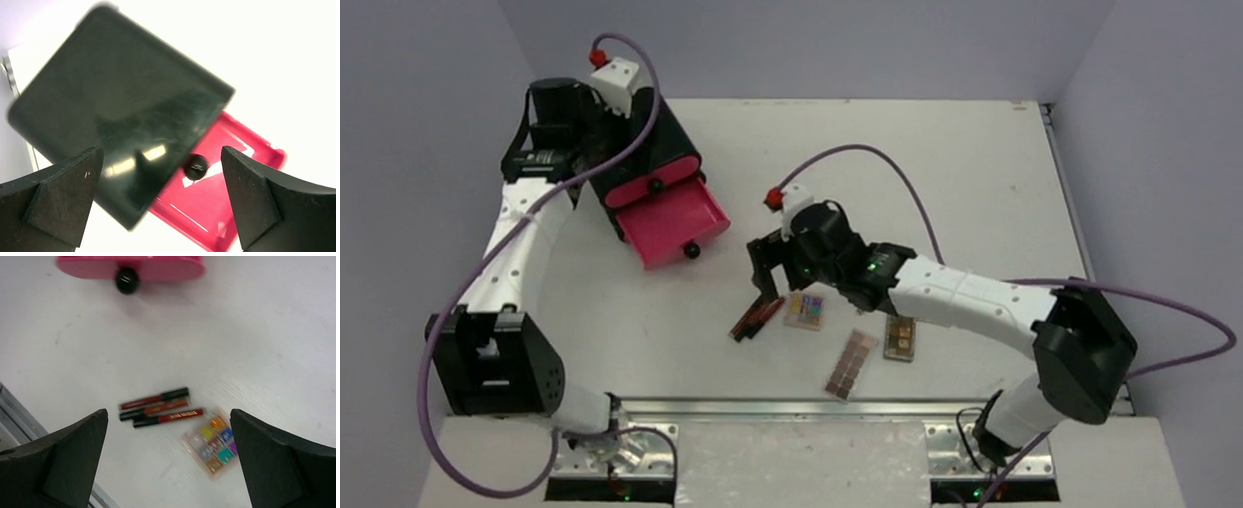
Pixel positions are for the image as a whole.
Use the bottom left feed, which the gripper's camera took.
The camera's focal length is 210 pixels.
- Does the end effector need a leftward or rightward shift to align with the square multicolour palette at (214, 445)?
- right
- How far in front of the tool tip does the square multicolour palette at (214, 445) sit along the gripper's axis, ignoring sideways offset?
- 40 millimeters
